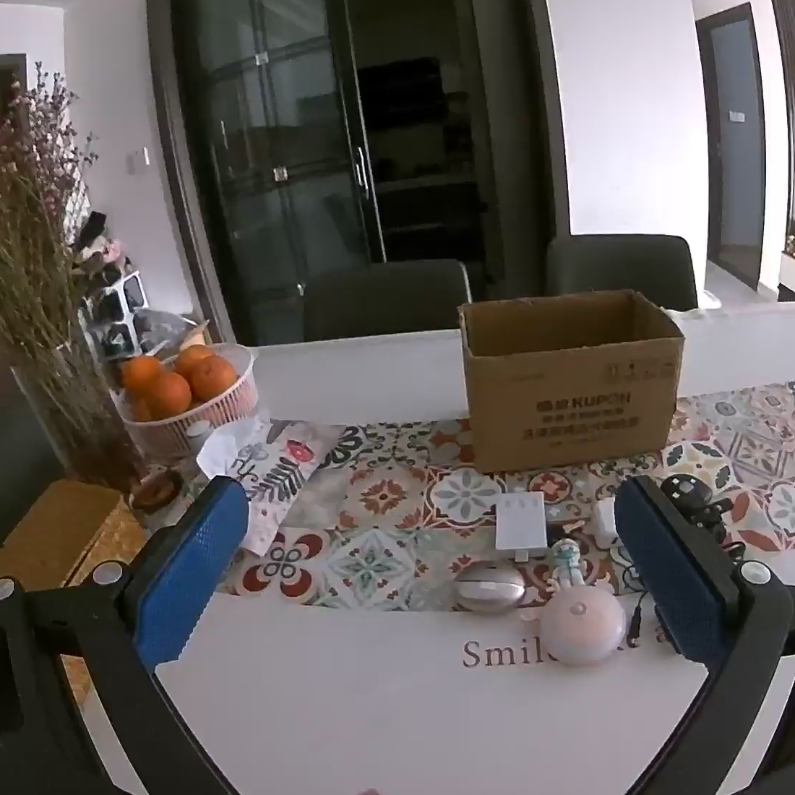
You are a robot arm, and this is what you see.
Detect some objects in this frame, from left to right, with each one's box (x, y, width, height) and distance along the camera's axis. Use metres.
pink fruit basket: [117, 344, 141, 117]; 0.559 m
orange fruit: [120, 355, 45, 42]; 0.616 m
orange fruit: [147, 371, 45, 49]; 0.553 m
orange fruit: [173, 344, 41, 36]; 0.617 m
orange fruit: [190, 355, 49, 45]; 0.592 m
white plastic bag: [197, 418, 146, 138]; 0.470 m
black chair: [304, 259, 167, 82]; 0.908 m
silver computer mouse: [453, 561, 73, 52]; 0.331 m
brown cardboard box: [460, 291, 224, 181]; 0.420 m
white square box: [496, 491, 51, 71]; 0.401 m
pink round object: [539, 585, 88, 80]; 0.278 m
black chair: [547, 234, 152, 77]; 0.938 m
small astronaut figurine: [548, 538, 37, 54]; 0.348 m
white square box: [589, 497, 29, 52]; 0.367 m

